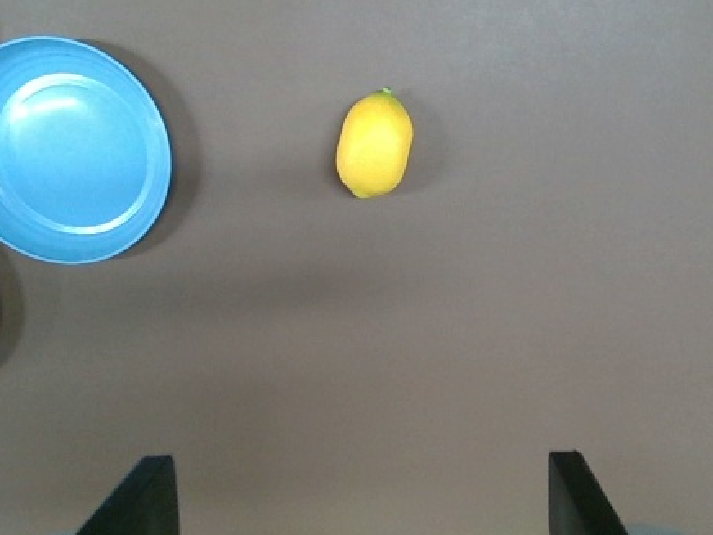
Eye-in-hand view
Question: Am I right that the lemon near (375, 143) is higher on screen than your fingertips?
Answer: yes

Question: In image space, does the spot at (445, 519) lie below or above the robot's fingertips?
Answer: below

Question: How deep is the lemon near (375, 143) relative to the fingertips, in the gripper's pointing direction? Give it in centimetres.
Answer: 35.3 cm

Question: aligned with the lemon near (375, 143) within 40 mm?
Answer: no

